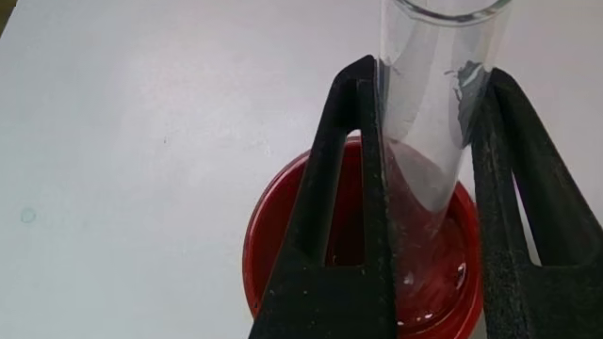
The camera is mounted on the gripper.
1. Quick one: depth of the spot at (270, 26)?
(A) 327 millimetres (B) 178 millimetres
A
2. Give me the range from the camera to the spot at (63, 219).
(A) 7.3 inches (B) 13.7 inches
B
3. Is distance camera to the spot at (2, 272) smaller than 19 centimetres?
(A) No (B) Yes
A
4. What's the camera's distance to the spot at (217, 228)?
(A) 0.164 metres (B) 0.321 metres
B
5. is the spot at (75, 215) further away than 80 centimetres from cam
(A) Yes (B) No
B
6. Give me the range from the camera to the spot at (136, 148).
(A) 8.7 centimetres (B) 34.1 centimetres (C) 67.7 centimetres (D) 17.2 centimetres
B
